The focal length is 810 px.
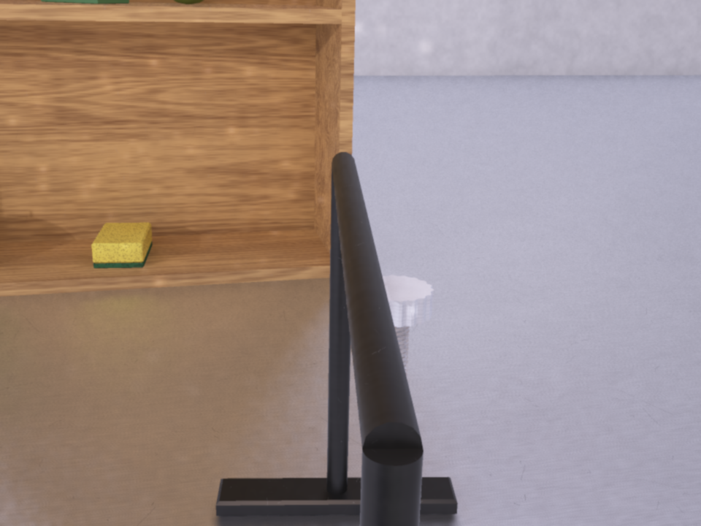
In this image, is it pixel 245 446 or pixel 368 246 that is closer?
pixel 368 246

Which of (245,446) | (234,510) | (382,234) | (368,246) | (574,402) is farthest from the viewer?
(382,234)

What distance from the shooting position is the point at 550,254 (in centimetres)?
108.5

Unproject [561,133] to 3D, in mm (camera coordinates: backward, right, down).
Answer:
(-1997, 520, -319)

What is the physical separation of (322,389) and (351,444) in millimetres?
92

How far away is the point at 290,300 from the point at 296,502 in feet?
1.28

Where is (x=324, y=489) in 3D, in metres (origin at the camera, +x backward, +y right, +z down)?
(-0.549, -0.018, 0.153)

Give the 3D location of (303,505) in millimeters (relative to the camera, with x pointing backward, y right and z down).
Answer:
(-536, -31, 160)

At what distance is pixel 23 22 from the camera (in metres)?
0.95

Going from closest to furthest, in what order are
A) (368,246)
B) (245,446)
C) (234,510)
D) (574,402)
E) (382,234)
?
(368,246) → (234,510) → (245,446) → (574,402) → (382,234)

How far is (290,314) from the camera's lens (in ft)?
2.85

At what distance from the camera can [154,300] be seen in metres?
0.90

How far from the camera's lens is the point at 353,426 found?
2.140ft

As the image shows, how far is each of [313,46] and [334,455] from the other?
0.65 meters

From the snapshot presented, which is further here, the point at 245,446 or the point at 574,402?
the point at 574,402

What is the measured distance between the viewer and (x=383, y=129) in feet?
6.53

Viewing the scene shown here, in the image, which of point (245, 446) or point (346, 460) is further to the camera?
point (245, 446)

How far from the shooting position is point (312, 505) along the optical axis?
0.54 m

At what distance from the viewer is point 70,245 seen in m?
1.03

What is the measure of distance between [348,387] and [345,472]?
0.06 meters

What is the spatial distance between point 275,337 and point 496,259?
1.218ft

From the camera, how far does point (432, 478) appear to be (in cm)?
56.5
